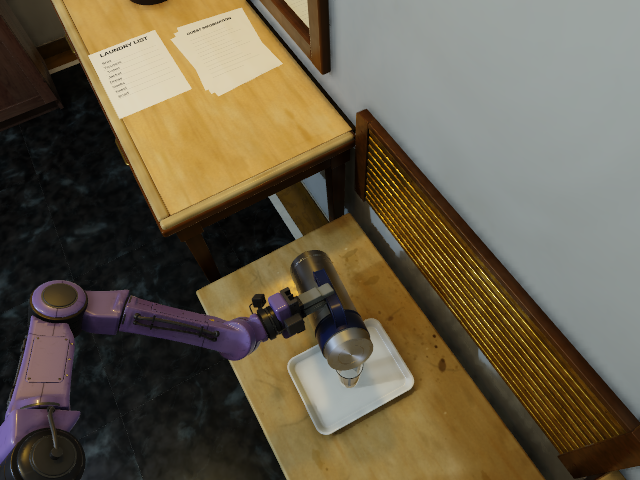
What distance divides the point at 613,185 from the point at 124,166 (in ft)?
6.712

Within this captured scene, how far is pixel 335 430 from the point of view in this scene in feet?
3.825

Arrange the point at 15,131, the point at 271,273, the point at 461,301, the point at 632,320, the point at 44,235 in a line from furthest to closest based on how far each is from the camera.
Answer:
the point at 15,131, the point at 44,235, the point at 271,273, the point at 461,301, the point at 632,320

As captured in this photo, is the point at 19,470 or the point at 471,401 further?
the point at 471,401

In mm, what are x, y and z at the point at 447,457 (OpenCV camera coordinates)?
(294, 502, 1142)

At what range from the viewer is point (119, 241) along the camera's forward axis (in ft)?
6.649

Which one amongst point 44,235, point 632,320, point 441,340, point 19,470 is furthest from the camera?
point 44,235

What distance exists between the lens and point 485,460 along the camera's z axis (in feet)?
3.725

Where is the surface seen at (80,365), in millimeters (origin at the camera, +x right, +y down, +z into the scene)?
(-858, 450, 1773)

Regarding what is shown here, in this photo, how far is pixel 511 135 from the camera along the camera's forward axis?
2.465 feet

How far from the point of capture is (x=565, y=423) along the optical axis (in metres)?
0.977

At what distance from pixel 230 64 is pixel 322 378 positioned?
901 millimetres

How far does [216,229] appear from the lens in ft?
6.673

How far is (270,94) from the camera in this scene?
1343mm

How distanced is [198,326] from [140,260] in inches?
44.60

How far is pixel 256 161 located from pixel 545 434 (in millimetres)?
909

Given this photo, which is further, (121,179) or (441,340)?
(121,179)

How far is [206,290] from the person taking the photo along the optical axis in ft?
4.536

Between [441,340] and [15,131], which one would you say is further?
[15,131]

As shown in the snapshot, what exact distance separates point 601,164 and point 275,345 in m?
0.899

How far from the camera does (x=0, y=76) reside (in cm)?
214.9

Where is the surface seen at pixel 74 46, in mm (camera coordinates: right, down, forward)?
(-737, -581, 1487)

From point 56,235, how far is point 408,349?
1.565 meters
